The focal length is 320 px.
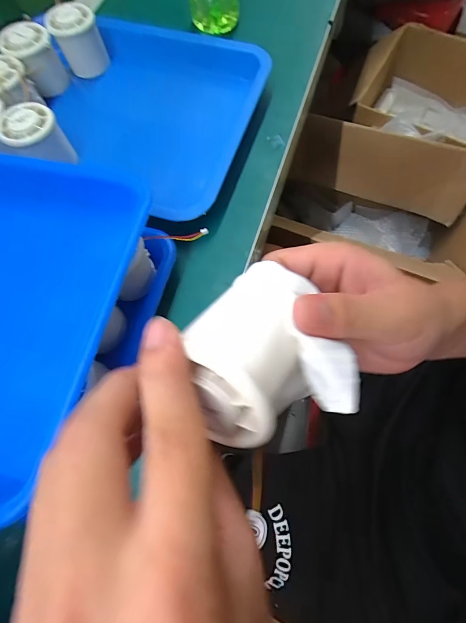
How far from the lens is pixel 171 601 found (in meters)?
0.083

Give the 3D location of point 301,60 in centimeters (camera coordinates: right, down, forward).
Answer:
(20.4, -75.1, 93.8)

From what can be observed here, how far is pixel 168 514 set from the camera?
0.094 meters

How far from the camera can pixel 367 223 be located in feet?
3.196

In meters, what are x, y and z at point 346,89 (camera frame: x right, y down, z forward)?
(0.430, -0.837, 1.177)

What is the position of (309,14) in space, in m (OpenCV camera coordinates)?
(0.187, -0.722, 0.756)

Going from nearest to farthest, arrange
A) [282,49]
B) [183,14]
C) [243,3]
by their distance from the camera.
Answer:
[183,14] → [243,3] → [282,49]

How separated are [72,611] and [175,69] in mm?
517

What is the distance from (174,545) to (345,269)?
5.58 inches

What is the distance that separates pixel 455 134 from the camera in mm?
969

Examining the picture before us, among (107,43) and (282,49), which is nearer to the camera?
(107,43)

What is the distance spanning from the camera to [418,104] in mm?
962

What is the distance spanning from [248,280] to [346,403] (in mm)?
72

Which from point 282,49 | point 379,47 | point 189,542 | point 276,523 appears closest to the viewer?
point 189,542

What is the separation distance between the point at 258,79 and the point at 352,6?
2.679 ft

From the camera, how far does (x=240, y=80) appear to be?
1.337ft

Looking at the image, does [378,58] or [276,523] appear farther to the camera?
[378,58]

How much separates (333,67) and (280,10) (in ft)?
1.412

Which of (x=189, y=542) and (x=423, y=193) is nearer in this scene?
(x=189, y=542)

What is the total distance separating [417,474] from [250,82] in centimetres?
48.7

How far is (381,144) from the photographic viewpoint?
73.7cm

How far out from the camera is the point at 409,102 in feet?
3.186

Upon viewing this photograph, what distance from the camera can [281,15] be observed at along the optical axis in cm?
76.0
